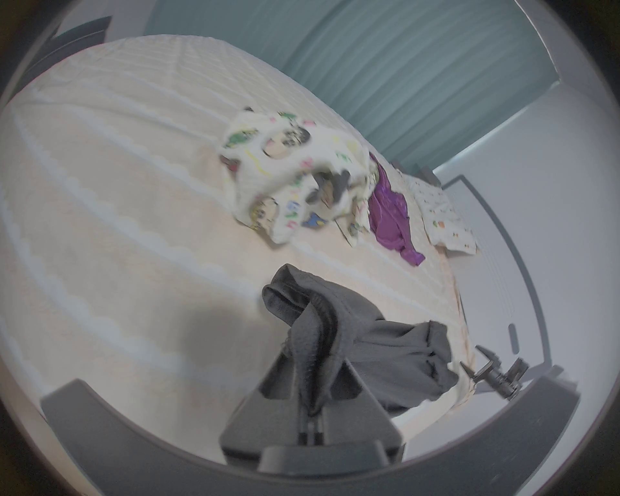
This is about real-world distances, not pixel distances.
distance from the point at 415,164 to the point at 295,255? Round it.
Straight-line distance, the point at 415,164 to the point at 295,255: 185 centimeters.
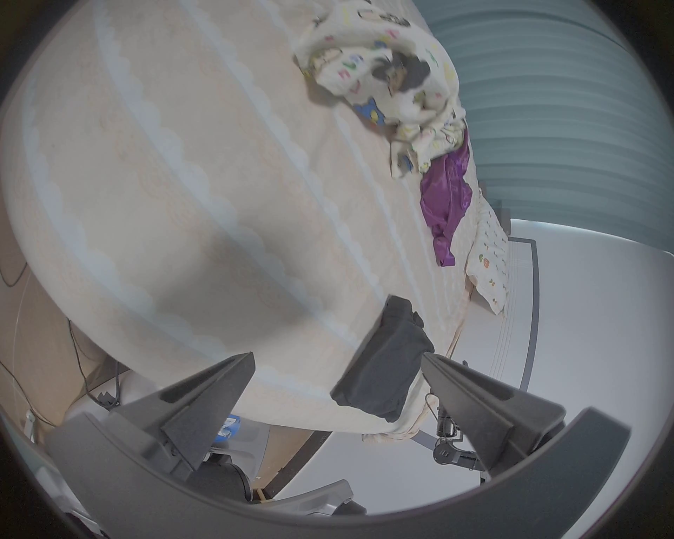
distance from the point at 298,243 to the point at 369,201? Round it.
Straight-line distance, the point at 298,243 to the point at 369,201: 11 centimeters.
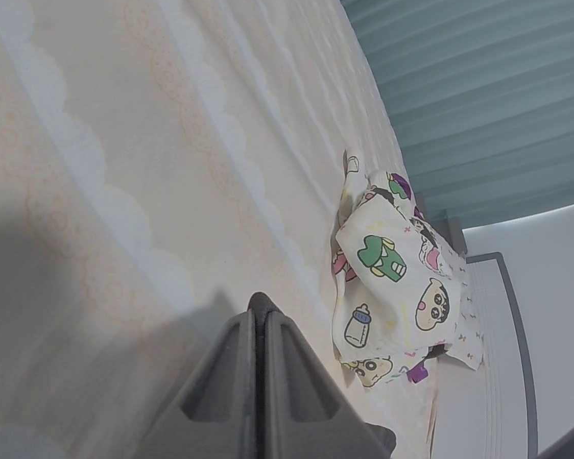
distance from the point at 360,19 to the point at 456,140? Round it.
Straight-line distance, the point at 360,19 to the point at 456,140: 89 centimeters.
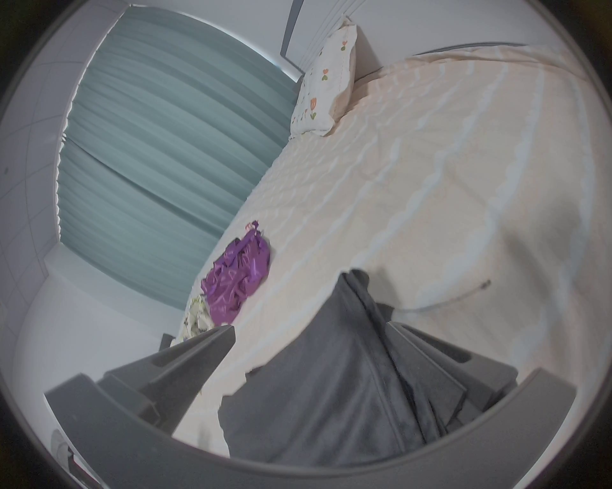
distance from the point at 244,227 to the point at 172,184? Round it.
Straight-line distance, the point at 244,227 to the point at 172,184: 121 centimeters.
